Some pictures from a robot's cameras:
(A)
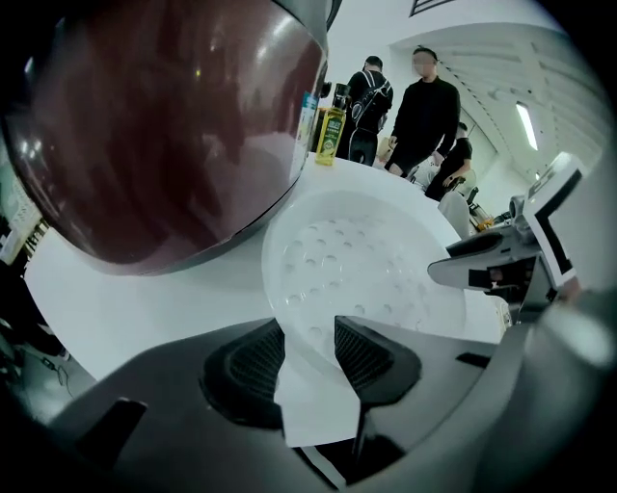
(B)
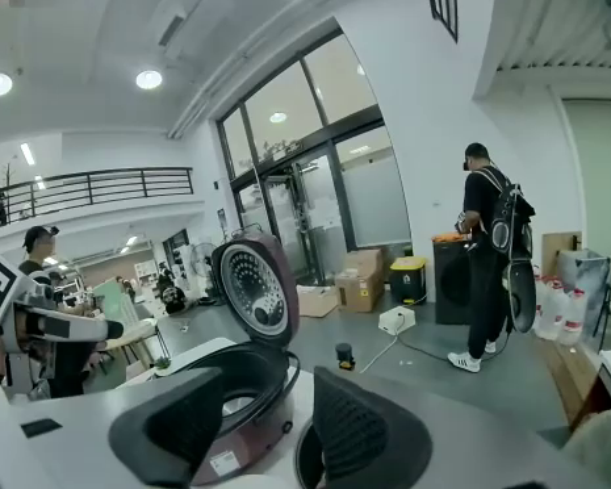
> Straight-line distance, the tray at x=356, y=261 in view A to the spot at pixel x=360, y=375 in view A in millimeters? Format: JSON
{"value_mm": 103}
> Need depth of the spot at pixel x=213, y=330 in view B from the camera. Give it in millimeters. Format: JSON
{"value_mm": 2533}
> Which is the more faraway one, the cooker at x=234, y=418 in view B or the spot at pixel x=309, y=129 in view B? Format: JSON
{"value": "spot at pixel x=309, y=129 in view B"}
